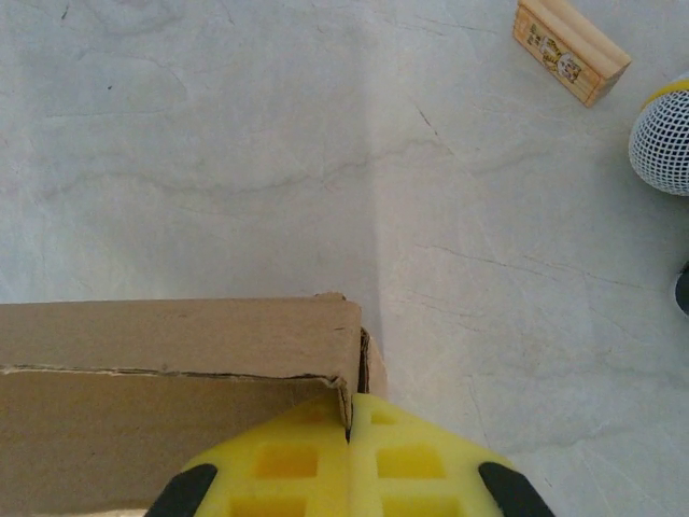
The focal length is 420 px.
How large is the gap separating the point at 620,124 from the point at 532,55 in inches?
2.33

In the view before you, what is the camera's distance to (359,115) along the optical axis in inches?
9.85

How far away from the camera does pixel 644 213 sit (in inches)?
8.13

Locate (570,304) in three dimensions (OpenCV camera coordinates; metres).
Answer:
(0.115, 0.022, 0.210)

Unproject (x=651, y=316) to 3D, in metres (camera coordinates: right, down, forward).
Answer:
(0.149, 0.027, 0.200)

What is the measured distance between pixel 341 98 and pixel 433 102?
5.5 cm

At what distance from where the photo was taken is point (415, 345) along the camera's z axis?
0.226 metres

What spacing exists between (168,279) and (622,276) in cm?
25.6

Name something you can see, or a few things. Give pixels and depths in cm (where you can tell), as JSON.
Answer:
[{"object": "paper box", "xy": [162, 366]}, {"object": "small wooden block", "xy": [571, 43], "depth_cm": 19.7}]

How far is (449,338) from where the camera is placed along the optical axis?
22.2cm

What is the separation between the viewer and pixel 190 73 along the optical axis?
284 mm

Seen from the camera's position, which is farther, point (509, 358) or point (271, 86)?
point (271, 86)

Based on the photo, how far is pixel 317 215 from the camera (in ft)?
0.816

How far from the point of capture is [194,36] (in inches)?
11.32

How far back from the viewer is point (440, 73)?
0.241 meters

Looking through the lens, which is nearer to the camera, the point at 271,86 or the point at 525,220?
the point at 525,220

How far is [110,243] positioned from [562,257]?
0.277 m

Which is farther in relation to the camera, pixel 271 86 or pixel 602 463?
pixel 271 86
